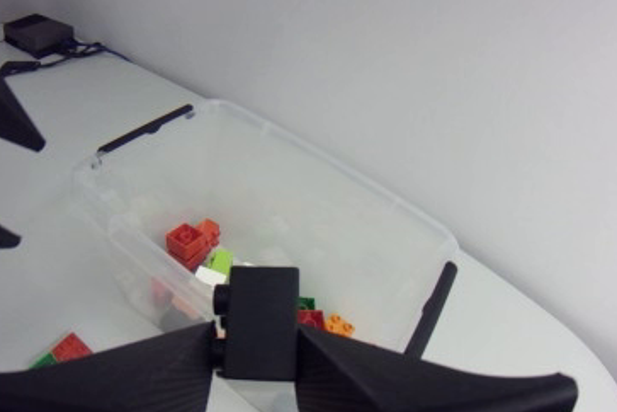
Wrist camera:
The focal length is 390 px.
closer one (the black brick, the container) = the black brick
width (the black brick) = 0.020 metres
